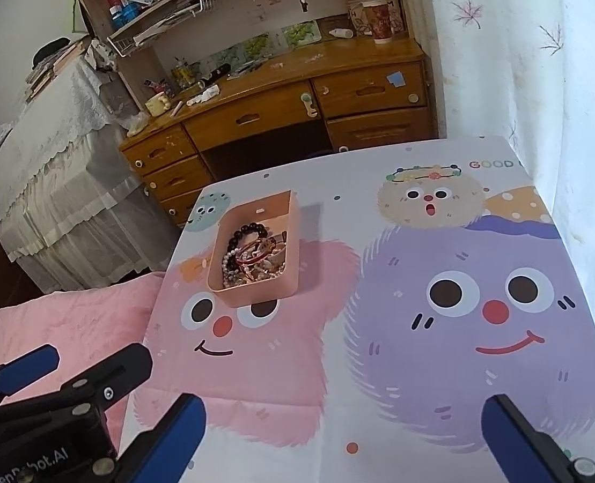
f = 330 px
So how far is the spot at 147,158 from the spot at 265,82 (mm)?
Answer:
The spot at 147,158 and the spot at 265,82 sit about 594 mm from each other.
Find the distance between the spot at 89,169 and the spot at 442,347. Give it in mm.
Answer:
Measured point to point, the spot at 89,169 and the spot at 442,347 are 1448 mm apart.
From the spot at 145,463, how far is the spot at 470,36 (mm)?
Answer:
The spot at 145,463 and the spot at 470,36 sit about 711 mm from each other.
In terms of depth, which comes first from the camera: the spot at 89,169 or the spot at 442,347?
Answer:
Comparing the spot at 89,169 and the spot at 442,347, the smaller distance from the camera belongs to the spot at 442,347.
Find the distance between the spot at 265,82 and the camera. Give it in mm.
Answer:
The spot at 265,82 lies at roughly 996 mm from the camera.
